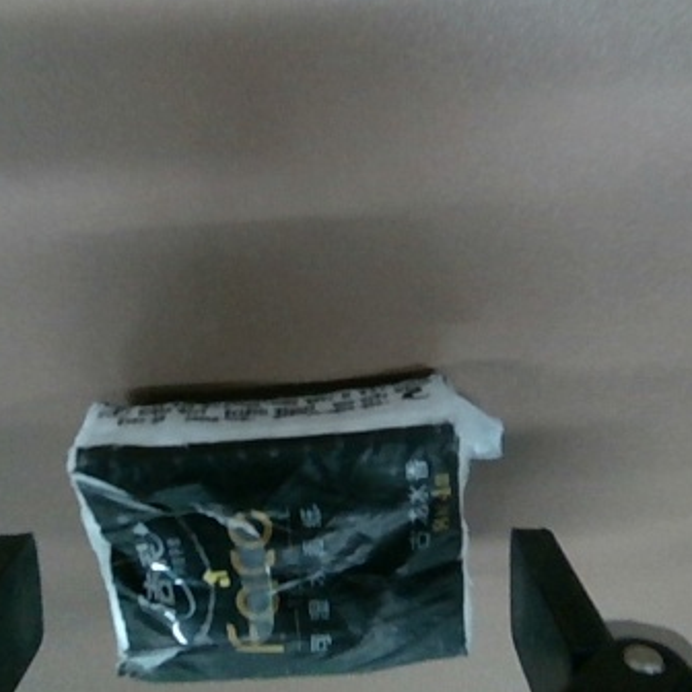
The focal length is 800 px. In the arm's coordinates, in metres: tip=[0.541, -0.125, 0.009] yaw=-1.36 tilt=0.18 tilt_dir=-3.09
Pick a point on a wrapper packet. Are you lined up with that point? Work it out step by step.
Wrapper packet: pixel (277, 552)
Going straight down, the gripper lands at: (276, 546)
Offset right in the image ≈ 0.002 m
Offset up in the image ≈ 0.009 m
Image right, in the arm's axes = (cos(yaw), sin(yaw)) = (cos(-1.36), sin(-1.36)) = (0.209, -0.978)
Image up, in the arm's axes = (-sin(yaw), cos(yaw)) = (0.978, 0.209)
Move = offset right × image right + offset up × image up = 0.002 × (0.209, -0.978) + 0.009 × (0.978, 0.209) = (0.009, 0.000) m
Target = tip + move = (0.541, -0.125) + (0.009, 0.000) = (0.550, -0.125) m
Distance to move = √(0.009² + 0.000²) = 0.009 m
Lined up (within 0.02 m)? 0.009 < 0.02, so yes
